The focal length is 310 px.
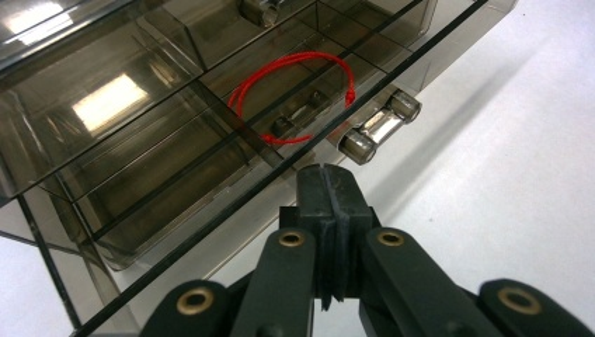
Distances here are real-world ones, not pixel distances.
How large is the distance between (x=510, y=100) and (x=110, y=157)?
23.9 cm

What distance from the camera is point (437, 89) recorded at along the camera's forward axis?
0.619ft

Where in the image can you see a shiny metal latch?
(378, 127)

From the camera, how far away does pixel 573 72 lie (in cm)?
18.7

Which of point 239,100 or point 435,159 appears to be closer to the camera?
point 435,159

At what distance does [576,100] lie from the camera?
17.7 cm

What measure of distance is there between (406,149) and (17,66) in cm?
16.1

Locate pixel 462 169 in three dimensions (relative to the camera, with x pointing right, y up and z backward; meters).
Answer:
(0.087, 0.000, -0.161)

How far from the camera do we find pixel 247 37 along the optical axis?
0.11 metres

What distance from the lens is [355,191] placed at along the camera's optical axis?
0.09 m

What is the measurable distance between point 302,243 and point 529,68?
0.679 feet

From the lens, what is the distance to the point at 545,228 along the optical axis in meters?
0.14

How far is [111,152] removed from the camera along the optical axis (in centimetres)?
17.9

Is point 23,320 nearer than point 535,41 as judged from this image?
Yes

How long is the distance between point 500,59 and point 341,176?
17.2 centimetres

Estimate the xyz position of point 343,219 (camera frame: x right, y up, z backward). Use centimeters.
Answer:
(1.1, -1.3, -7.6)

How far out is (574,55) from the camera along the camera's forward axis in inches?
7.62

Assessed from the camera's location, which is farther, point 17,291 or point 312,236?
point 17,291
